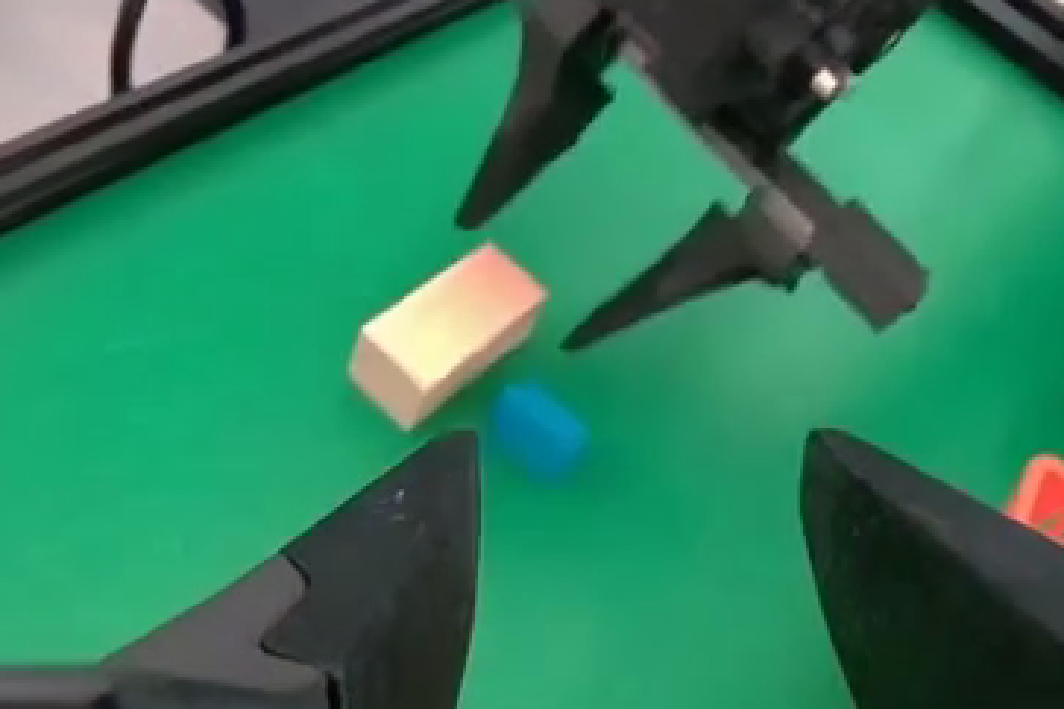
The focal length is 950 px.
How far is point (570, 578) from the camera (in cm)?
30.3
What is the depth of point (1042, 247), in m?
0.474
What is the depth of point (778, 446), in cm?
35.7
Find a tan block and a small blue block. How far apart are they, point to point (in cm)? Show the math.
Tan block: at (464, 317), depth ≈ 31.4 cm
Small blue block: at (540, 432), depth ≈ 30.6 cm
Difference in the image plane ≈ 4.5 cm
Depth difference = 31.4 - 30.6 = 0.8 cm
Distance = sqrt(difference in the image plane^2 + depth difference^2) = sqrt(4.5^2 + 0.8^2) = 4.6 cm
